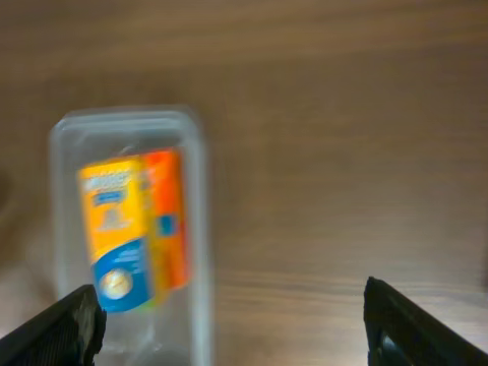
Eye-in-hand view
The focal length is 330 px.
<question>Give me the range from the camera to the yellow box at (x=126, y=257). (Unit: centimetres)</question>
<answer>30.7cm.</answer>
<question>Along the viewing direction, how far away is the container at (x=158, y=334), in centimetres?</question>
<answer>39.4cm.</answer>
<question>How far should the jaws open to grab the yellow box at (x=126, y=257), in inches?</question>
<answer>2.5in.</answer>
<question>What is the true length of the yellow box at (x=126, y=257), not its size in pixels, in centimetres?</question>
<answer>13.8cm.</answer>
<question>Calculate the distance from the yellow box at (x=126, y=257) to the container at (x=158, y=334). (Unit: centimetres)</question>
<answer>14.4cm.</answer>
